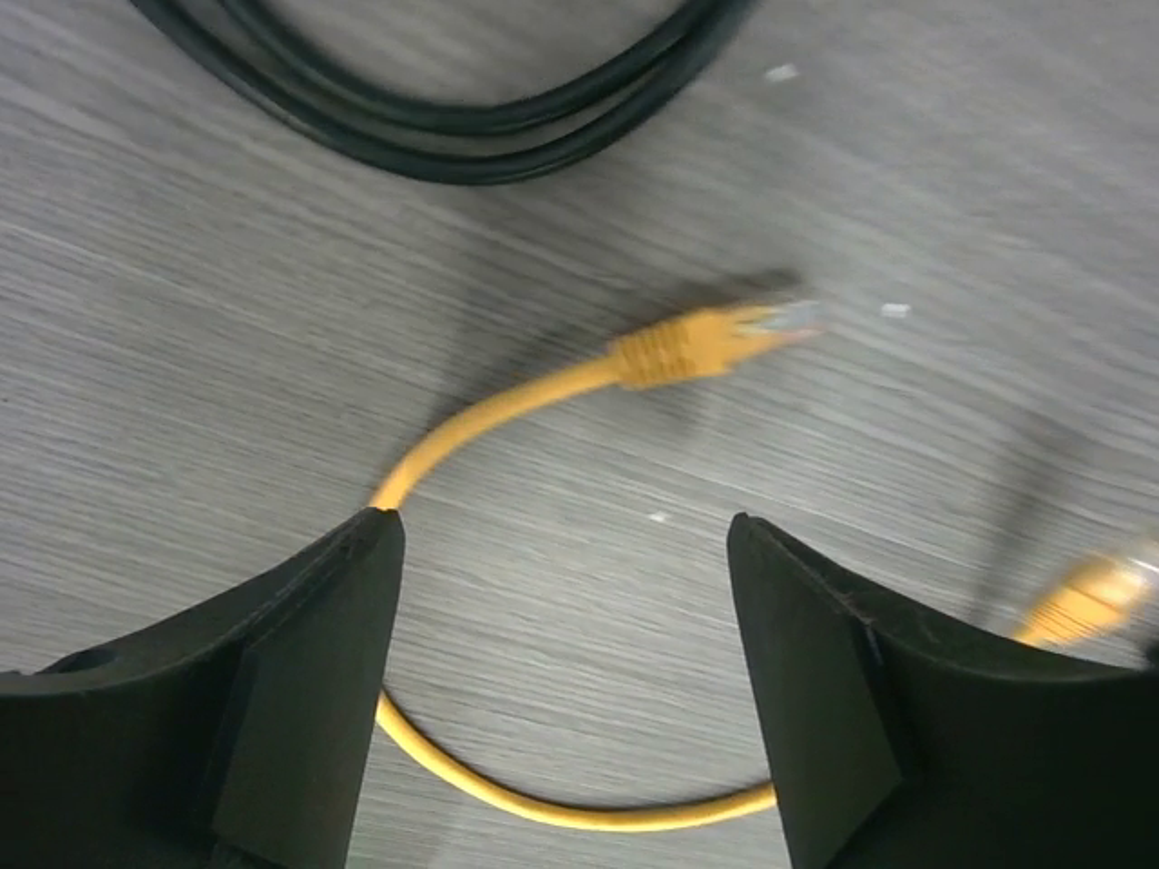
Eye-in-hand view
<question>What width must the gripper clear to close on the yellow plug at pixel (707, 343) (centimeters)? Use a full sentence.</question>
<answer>For the yellow plug at pixel (707, 343), the width is 1.4 cm.</answer>
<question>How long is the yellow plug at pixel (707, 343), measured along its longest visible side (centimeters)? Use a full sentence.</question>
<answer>The estimate for the length of the yellow plug at pixel (707, 343) is 4.6 cm.</answer>
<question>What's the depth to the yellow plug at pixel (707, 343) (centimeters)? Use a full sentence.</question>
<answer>Along the camera's viewing axis, the yellow plug at pixel (707, 343) is 14.7 cm out.</answer>
